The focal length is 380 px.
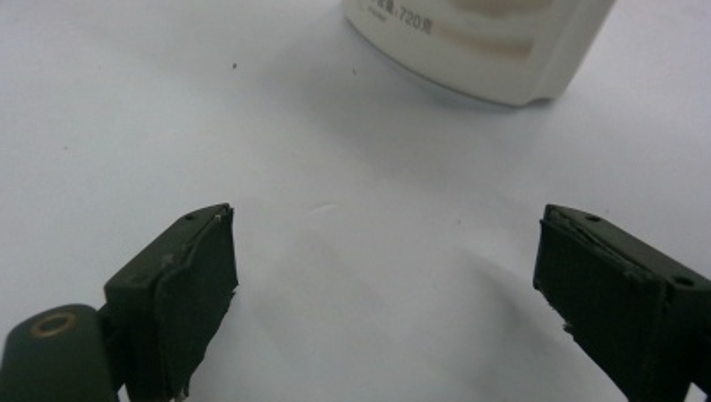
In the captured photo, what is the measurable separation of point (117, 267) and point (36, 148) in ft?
0.192

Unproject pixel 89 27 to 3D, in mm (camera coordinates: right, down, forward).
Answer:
(-114, -74, 162)

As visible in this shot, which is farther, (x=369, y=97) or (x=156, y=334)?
(x=369, y=97)

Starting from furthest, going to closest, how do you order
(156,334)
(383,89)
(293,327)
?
(383,89) > (293,327) > (156,334)

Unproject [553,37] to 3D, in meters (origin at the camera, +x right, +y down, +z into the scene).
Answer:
(0.060, -0.049, 0.116)

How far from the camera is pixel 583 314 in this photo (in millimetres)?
77

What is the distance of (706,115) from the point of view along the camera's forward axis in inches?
5.85

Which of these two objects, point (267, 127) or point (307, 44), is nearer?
point (267, 127)

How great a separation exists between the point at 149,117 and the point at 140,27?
5.3 centimetres

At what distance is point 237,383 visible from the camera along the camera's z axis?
3.84 inches

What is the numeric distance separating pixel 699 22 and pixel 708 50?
2.0 cm

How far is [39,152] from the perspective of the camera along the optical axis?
0.426 feet

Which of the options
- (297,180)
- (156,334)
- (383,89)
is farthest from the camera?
(383,89)

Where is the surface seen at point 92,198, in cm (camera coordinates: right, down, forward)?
(-8.5, -0.1, 12.2)

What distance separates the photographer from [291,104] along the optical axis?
0.472ft

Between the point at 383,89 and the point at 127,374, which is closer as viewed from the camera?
the point at 127,374

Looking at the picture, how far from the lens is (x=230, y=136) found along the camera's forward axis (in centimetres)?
13.6

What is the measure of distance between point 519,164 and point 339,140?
0.208 ft

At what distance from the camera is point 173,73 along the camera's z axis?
0.150m

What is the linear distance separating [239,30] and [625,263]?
0.160m

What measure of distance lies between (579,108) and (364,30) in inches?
3.52

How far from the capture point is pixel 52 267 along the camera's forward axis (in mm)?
111

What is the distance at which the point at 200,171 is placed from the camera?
5.04 inches
